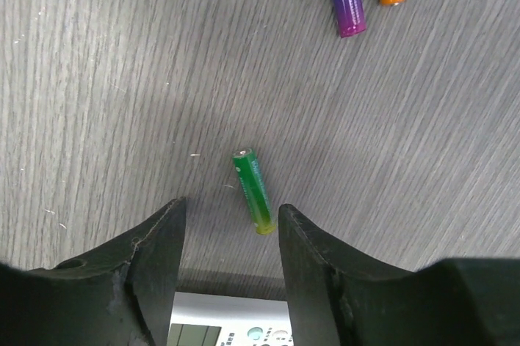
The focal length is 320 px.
Determine whether the purple battery at pixel (350, 23) is within 9 inches of the end-effector fingertips.
A. No B. Yes
B. Yes
What's the distance to the green battery at pixel (244, 158) from the camera position?
A. 6 inches B. 3 inches
A. 6 inches
